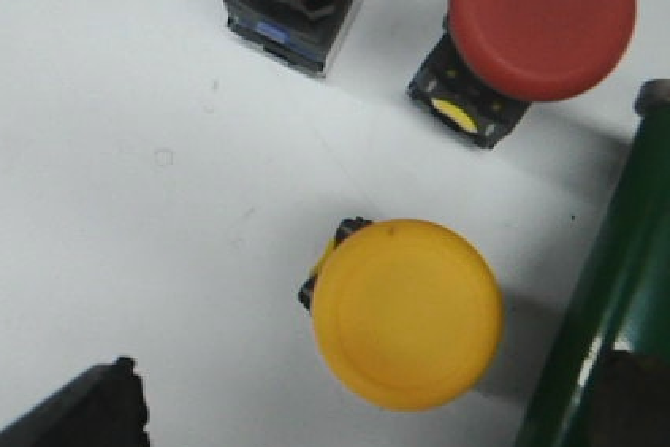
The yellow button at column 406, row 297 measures 4 cm across.
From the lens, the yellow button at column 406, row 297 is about 16 cm away.
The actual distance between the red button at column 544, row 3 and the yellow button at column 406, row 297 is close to 7 cm.
